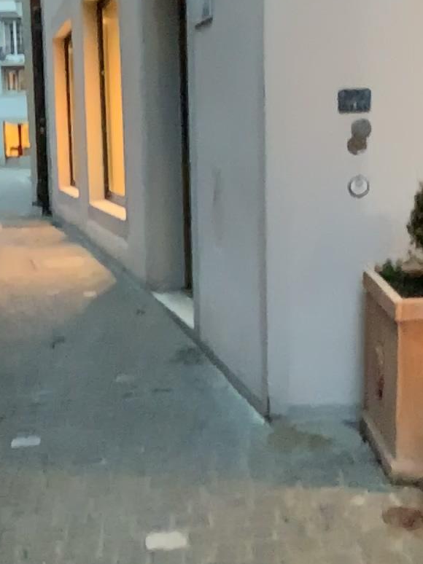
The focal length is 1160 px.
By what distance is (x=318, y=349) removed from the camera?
3.98 m

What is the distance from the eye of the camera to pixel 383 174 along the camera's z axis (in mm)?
3949

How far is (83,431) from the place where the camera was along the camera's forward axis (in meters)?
3.97

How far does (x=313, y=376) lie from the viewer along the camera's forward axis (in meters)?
3.99

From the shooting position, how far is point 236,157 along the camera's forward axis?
416cm
